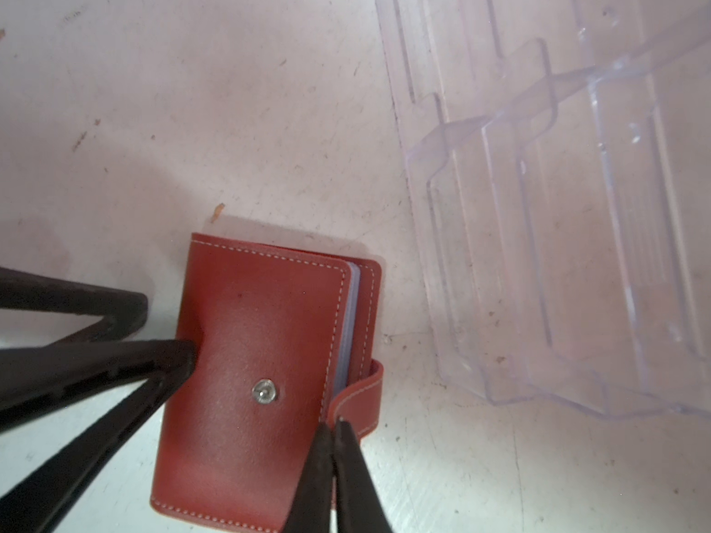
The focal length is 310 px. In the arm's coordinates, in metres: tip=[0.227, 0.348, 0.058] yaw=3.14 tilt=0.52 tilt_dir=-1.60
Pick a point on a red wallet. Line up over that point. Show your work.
Red wallet: pixel (259, 371)
Going straight down, the gripper lands at: (325, 408)
Gap right in the image ≈ -0.025 m
Gap up in the image ≈ 0.013 m
Image right, in the arm's axes = (cos(yaw), sin(yaw)) = (cos(3.14), sin(3.14)) = (-1.000, 0.002)
Image up, in the arm's axes = (-sin(yaw), cos(yaw)) = (-0.002, -1.000)
Move = gap right · image right + gap up · image up = -0.025 · (-1.000, 0.002) + 0.013 · (-0.002, -1.000) = (0.025, -0.013) m
Goal = tip + move = (0.227, 0.348) + (0.025, -0.013) = (0.252, 0.335) m
Length of the move = √(0.025² + (-0.013)²) = 0.028 m
Lined up already (within 0.02 m)? 0.028 ≥ 0.02, so no
